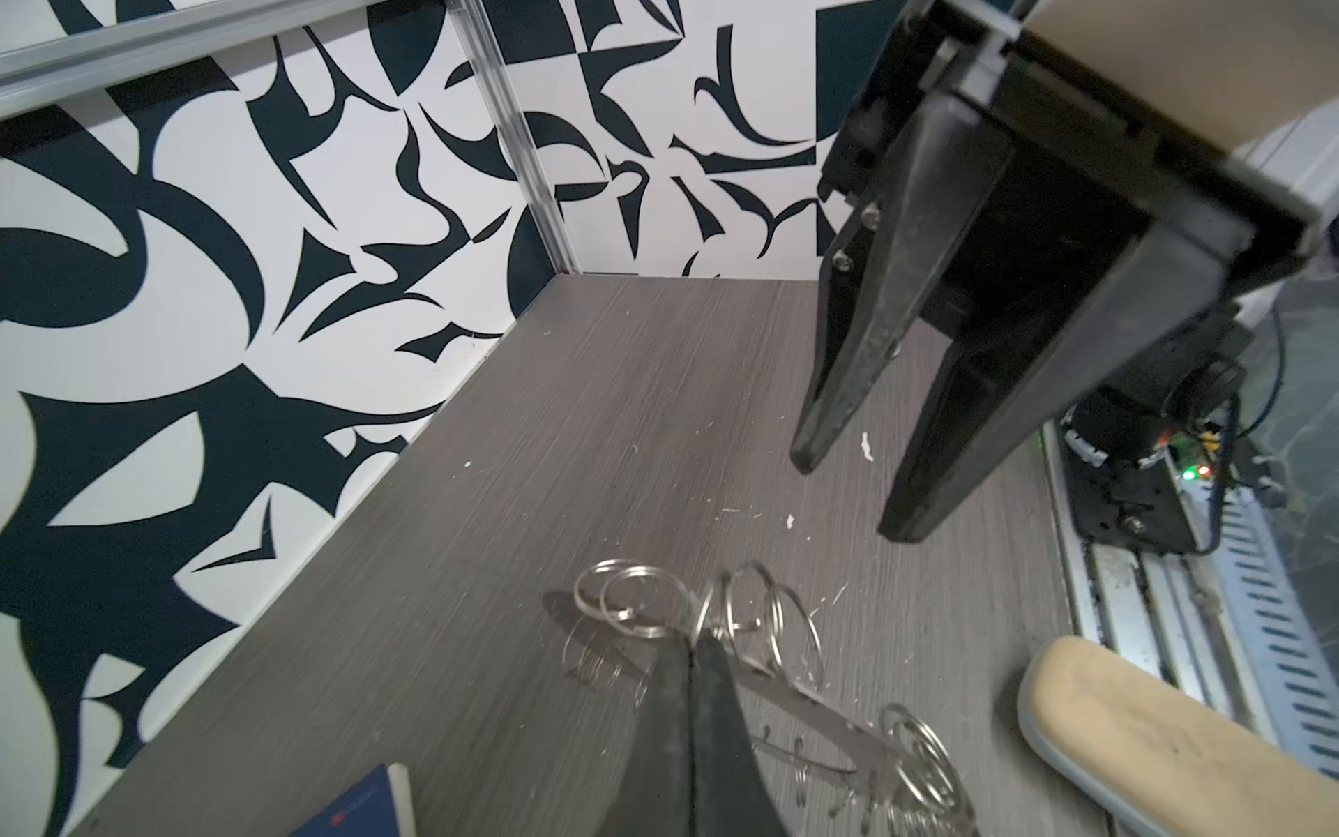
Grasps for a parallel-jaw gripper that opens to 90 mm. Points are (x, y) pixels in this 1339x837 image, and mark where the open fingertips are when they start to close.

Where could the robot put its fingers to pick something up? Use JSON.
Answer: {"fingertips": [[598, 638], [621, 598]]}

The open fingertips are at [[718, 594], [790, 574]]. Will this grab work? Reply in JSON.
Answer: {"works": false, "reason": "off_balance"}

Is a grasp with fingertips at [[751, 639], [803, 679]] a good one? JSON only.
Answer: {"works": false, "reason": "slips"}

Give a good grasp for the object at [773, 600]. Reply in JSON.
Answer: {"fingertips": [[757, 670], [798, 645]]}

